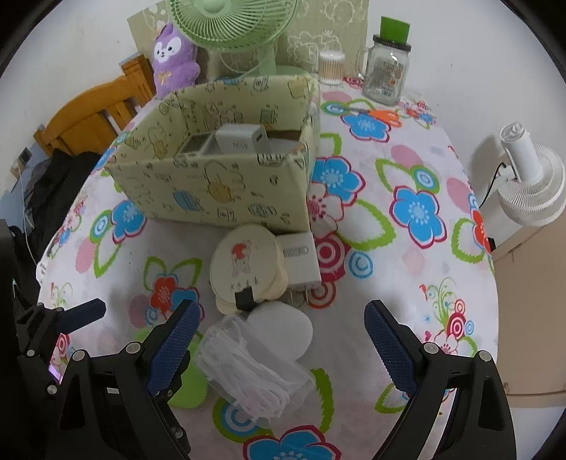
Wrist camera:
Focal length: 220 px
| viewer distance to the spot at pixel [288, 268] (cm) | 17.7 |
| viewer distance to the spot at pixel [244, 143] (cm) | 22.3 |
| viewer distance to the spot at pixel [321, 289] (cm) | 19.3 |
